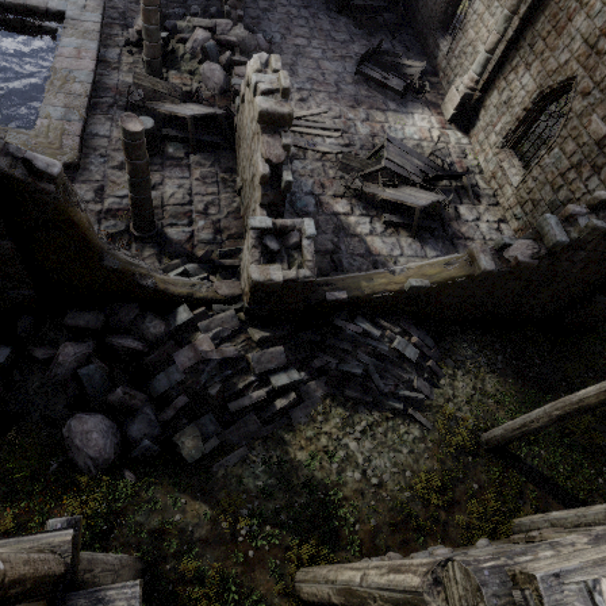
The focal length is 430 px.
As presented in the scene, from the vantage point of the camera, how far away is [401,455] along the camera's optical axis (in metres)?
9.84

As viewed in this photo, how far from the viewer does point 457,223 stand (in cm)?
1527

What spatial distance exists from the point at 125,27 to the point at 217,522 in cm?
1847

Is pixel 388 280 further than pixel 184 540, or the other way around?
pixel 388 280

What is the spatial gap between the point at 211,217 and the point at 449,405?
8.47 m

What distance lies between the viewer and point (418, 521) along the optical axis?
29.1ft

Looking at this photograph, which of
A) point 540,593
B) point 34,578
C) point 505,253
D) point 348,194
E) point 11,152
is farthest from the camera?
point 348,194

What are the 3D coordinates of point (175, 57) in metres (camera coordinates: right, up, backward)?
(-4.80, 9.09, -16.72)

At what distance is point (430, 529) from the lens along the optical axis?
29.3 feet

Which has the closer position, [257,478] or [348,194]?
[257,478]

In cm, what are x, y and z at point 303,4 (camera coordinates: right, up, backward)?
(-1, 1414, -2176)

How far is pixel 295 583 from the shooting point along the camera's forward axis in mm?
7443

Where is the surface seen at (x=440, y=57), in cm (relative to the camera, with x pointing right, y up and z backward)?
(616, 1099, -2060)

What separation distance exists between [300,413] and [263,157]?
19.2 feet

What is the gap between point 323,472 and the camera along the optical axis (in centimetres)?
913

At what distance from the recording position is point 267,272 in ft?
29.6

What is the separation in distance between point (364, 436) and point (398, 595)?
5658mm

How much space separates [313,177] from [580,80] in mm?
8226

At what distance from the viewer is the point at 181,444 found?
8458 mm

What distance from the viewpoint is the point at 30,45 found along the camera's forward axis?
16.1 m

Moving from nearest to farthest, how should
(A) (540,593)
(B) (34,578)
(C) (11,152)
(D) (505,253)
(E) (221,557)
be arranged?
(B) (34,578) → (A) (540,593) → (C) (11,152) → (E) (221,557) → (D) (505,253)

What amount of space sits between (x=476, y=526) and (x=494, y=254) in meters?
6.40
